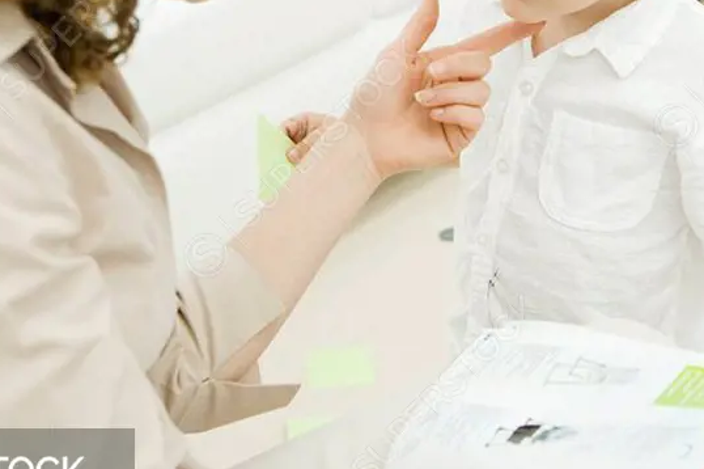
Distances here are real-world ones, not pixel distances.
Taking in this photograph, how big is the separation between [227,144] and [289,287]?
897 mm

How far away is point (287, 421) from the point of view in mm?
1998

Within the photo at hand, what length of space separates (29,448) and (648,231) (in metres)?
0.67

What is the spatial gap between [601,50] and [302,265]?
0.33 meters

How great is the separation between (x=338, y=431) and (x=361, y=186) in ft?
0.98

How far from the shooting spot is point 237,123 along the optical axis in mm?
2085

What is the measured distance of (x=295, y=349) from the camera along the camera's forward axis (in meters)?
2.13

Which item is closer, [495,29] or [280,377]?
[495,29]

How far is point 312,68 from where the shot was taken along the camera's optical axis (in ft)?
7.17

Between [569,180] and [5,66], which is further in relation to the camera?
[569,180]

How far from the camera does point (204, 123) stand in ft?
6.77

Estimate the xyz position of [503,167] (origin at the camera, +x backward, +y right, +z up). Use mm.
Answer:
(-1325, 147, 66)

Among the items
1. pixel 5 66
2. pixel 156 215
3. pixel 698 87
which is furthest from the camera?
pixel 698 87

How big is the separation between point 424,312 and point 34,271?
55.9 inches

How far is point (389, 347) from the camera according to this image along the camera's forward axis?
2.12 meters

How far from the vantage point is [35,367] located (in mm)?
804

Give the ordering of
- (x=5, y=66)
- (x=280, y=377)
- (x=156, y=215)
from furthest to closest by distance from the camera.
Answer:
(x=280, y=377) > (x=156, y=215) > (x=5, y=66)

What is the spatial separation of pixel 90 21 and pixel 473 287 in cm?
60

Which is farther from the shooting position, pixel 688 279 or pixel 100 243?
pixel 688 279

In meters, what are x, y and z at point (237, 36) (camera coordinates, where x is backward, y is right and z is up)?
(-2.07, -0.17, 0.30)

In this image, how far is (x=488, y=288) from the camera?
138cm

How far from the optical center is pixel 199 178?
205cm

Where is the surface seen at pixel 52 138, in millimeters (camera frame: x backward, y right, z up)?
(-862, -186, 60)
